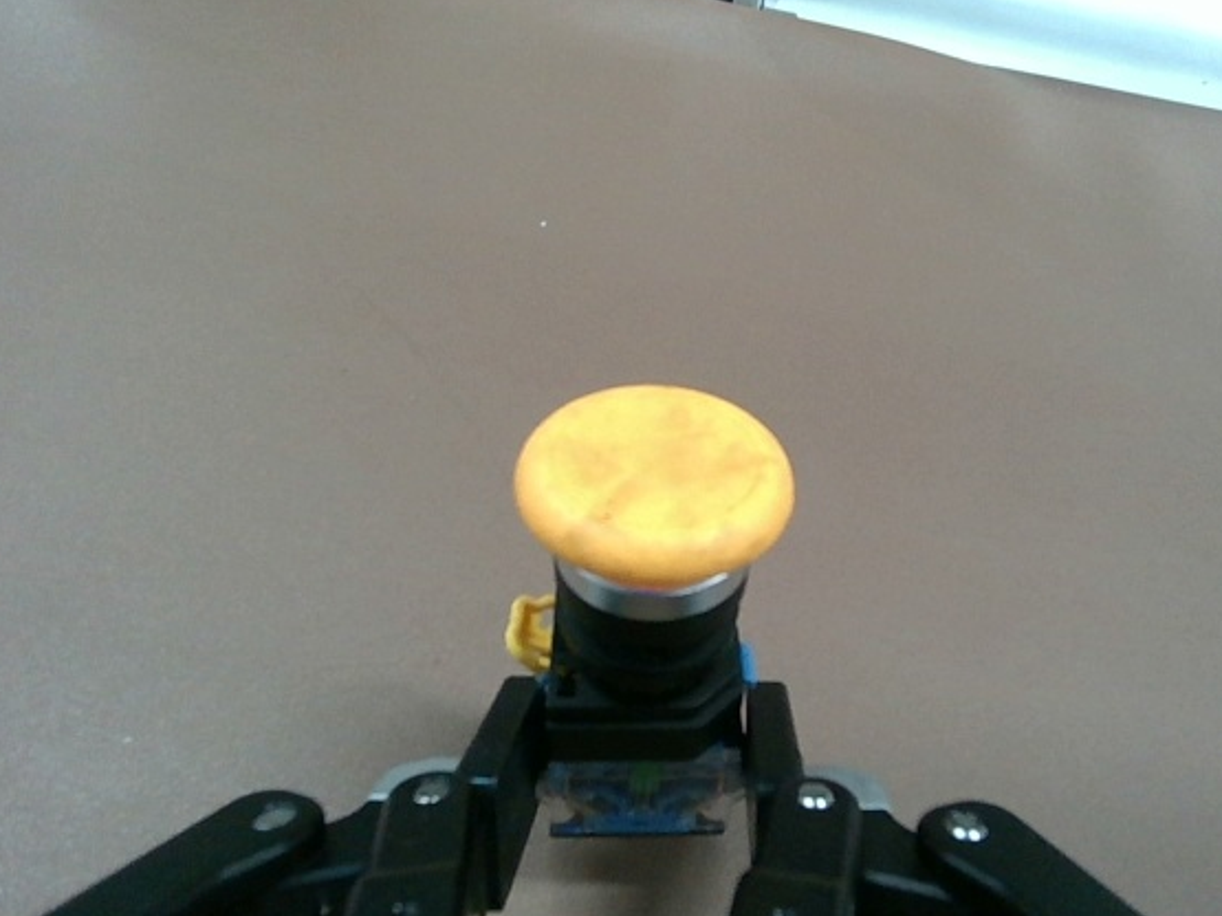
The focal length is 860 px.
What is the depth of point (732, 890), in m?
0.093
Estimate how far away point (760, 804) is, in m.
0.113
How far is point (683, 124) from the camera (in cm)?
41.5
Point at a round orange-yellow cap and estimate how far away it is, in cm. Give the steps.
Position in the image: (652, 487)
Edge pixels: (516, 487), (793, 487)
Size in the image = 793 - 516 = 277 px
Actual size ≈ 3.7 cm
Distance = focal length × actual size / size in the image = 860 × 3.7 / 277 = 11.5 cm
